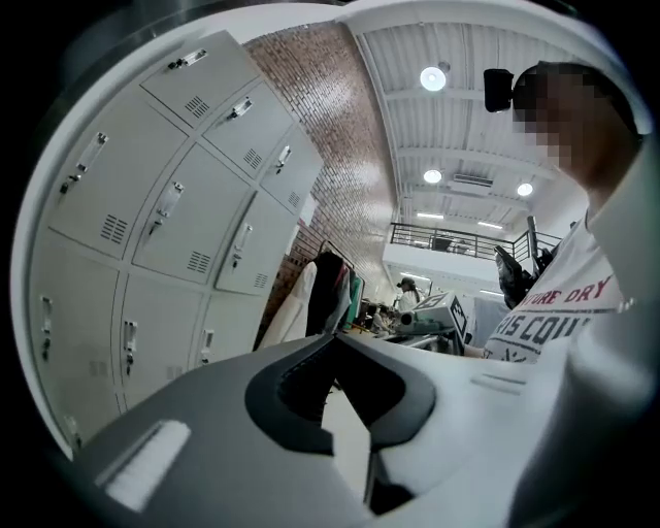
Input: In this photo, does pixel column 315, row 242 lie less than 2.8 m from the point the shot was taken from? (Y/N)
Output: Y
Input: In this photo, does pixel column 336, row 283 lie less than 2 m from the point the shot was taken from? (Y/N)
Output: Y
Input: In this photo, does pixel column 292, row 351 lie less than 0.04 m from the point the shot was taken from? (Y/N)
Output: N
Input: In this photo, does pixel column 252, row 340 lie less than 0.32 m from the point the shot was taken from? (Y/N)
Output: N
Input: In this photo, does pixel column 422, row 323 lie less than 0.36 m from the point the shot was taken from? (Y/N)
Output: Y
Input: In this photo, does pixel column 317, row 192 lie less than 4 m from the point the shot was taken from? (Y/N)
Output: Y
